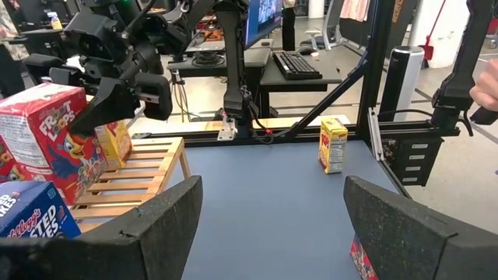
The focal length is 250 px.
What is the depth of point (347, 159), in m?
0.684
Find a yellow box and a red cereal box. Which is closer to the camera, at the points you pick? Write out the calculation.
Yellow box: pixel (332, 128), depth ≈ 58.4 cm
Red cereal box: pixel (57, 156), depth ≈ 25.9 cm
Depths: 25.9 < 58.4
Answer: red cereal box
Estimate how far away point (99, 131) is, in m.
0.372
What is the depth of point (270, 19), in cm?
121.6
